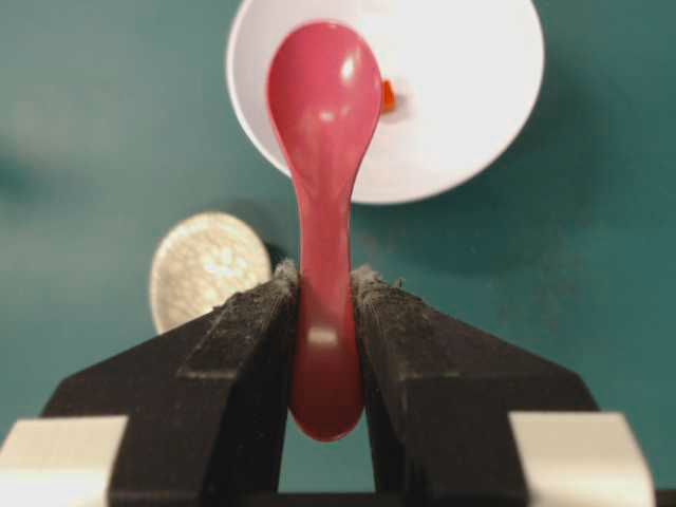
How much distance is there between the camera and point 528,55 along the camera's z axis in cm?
33.5

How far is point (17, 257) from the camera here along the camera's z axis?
400 mm

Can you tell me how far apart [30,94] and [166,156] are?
101 millimetres

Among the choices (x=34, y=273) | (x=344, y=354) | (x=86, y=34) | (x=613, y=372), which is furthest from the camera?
(x=86, y=34)

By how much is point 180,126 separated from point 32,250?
11.3 centimetres

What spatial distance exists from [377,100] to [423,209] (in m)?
0.22

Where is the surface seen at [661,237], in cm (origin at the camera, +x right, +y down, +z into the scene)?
(17.9, -1.4, 37.5)

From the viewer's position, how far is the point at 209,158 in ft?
1.33

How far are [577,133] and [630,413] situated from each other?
158 mm

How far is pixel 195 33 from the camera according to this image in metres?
0.43

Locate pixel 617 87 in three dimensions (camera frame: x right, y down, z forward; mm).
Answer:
(165, -103, 399)

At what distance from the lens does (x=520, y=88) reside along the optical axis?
33.8 centimetres

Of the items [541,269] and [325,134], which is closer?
[325,134]

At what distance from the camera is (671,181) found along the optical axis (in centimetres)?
38.2

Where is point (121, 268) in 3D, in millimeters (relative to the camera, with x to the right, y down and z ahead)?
(-121, 3, 393)

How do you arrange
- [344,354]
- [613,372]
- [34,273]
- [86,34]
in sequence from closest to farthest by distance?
[344,354] → [613,372] → [34,273] → [86,34]

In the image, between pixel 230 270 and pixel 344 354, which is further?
pixel 230 270

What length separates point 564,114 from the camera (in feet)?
1.30

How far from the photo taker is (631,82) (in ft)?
1.31

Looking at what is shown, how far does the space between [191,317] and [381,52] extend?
190 millimetres

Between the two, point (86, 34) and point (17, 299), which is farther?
point (86, 34)

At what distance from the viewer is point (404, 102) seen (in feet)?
1.30

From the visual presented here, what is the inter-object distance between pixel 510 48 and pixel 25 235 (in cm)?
29.1
